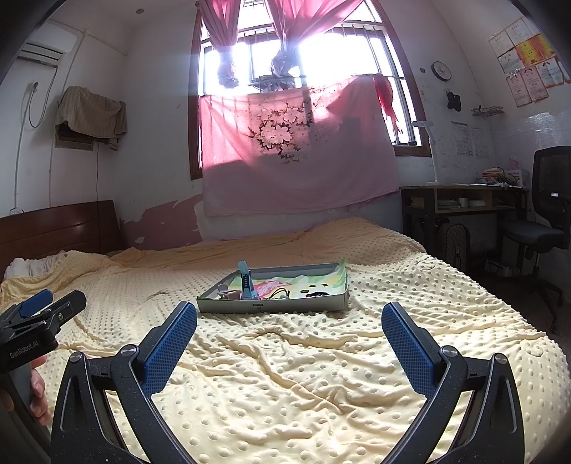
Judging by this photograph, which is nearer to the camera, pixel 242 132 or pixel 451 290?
pixel 451 290

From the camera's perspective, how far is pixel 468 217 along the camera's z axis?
3.206 ft

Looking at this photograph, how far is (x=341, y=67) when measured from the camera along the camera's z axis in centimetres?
126.3

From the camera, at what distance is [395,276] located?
18.71 inches

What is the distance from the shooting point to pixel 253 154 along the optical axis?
4.569 ft

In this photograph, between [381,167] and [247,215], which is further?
[247,215]

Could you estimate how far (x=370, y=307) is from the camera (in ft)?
1.35

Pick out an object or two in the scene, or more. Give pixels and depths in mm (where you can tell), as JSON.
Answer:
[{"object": "desk", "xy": [464, 200], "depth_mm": 987}, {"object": "black office chair", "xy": [531, 234]}, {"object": "shallow grey box tray", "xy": [273, 306], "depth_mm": 436}, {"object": "blue watch", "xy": [247, 282], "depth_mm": 523}]

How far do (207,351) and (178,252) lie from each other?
1.21m

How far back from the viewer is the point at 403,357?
7.7 cm

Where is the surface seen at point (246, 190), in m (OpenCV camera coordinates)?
(-0.274, -0.341, 1.428)

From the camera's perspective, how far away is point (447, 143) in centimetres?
121.9

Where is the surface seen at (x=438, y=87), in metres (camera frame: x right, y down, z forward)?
(1.224, -1.237, 1.119)

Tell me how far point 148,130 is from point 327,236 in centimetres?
166.9

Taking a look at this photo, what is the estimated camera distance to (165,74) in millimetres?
1295

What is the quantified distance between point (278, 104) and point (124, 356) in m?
1.61

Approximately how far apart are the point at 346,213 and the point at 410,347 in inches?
54.25

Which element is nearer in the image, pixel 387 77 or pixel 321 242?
pixel 321 242
